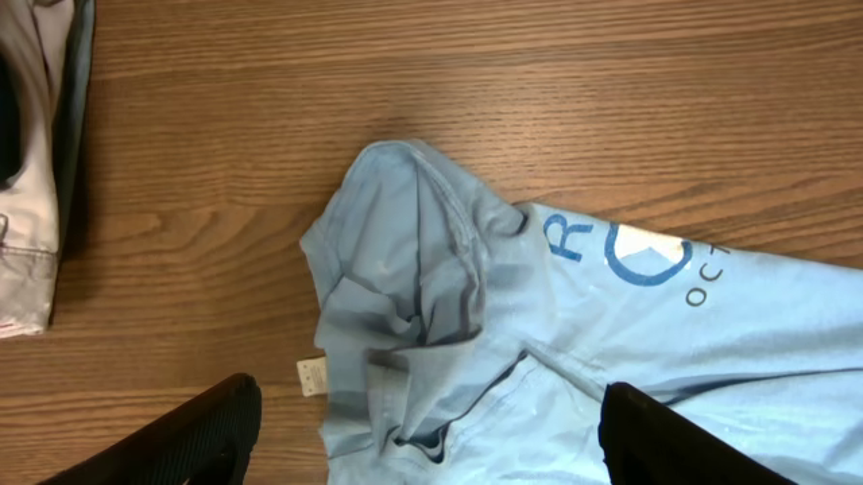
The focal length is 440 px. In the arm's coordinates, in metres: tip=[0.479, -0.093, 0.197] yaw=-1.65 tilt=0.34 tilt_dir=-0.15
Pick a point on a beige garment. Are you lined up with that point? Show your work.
Beige garment: pixel (34, 231)
Going straight down, the gripper lands at: (424, 259)
Offset right in the image ~ -0.210 m
Offset up in the image ~ 0.022 m
Image right, in the arm's axes = (cos(yaw), sin(yaw)) = (cos(-1.65), sin(-1.65)) = (-0.079, -0.997)
Image up, in the arm's axes = (-sin(yaw), cos(yaw)) = (0.997, -0.079)
Move = offset right * image right + offset up * image up = -0.210 * (-0.079, -0.997) + 0.022 * (0.997, -0.079) = (0.039, 0.208) m
New position = tip + move = (0.479, -0.093) + (0.039, 0.208) = (0.518, 0.115) m
Distance to move = sqrt(0.039**2 + 0.208**2) = 0.212 m
Lined up (within 0.02 m)? 0.212 >= 0.02, so no
